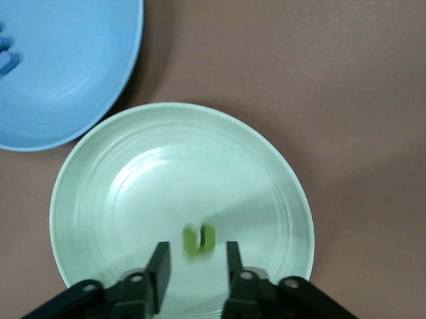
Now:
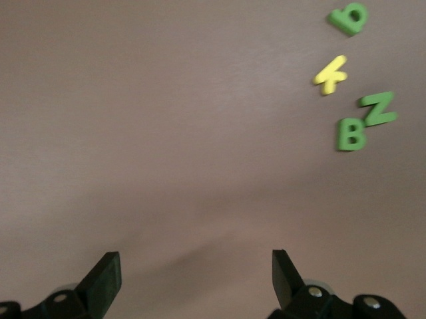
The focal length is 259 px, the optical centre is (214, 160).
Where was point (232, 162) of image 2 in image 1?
out of view
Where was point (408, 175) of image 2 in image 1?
out of view
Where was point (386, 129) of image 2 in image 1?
out of view
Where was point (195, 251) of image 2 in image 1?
out of view
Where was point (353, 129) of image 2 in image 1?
out of view
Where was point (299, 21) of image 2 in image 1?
out of view
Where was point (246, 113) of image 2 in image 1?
out of view
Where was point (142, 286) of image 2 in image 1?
out of view
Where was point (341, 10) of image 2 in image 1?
out of view
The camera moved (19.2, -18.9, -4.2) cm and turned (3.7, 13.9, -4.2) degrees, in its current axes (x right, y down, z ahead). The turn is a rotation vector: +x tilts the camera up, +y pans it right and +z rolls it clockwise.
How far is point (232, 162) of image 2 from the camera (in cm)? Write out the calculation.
In image 1: out of view, so can't triangulate
Estimated depth ≈ 24.7 cm
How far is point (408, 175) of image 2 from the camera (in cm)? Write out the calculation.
In image 1: out of view, so can't triangulate
Estimated depth ≈ 26.5 cm
